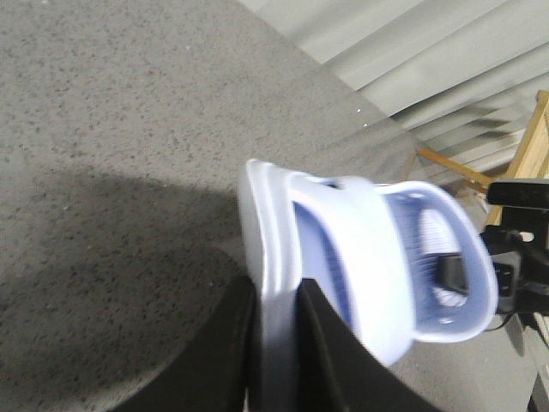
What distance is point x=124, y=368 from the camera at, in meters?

It's about 0.21 meters away.

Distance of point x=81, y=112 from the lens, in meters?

Approximately 0.24 meters.

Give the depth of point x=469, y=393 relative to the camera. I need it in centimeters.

The camera is 67 centimeters from point x=469, y=393.

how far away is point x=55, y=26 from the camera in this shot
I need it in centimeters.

It's 25 centimeters away.

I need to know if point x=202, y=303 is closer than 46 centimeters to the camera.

Yes

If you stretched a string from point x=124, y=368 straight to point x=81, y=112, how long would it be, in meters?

roughly 0.14 meters

